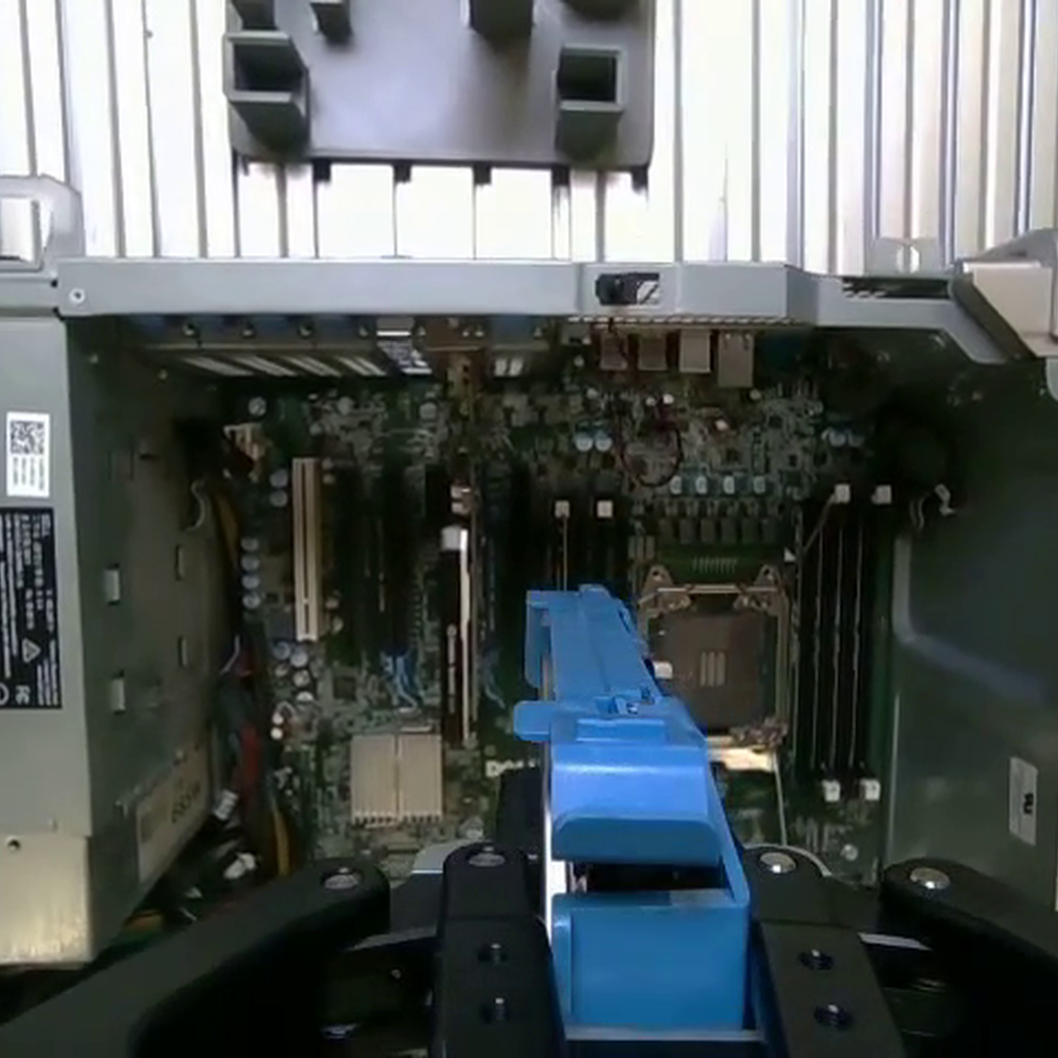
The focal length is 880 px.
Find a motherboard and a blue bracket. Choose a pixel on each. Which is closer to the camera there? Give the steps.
Motherboard: pixel (406, 508), depth ≈ 42.4 cm
Blue bracket: pixel (651, 959), depth ≈ 10.2 cm
Compare the depths: 10.2 < 42.4
Closer: blue bracket
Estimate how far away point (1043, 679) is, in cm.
31.8
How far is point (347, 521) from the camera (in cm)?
42.2
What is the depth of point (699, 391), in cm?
42.4
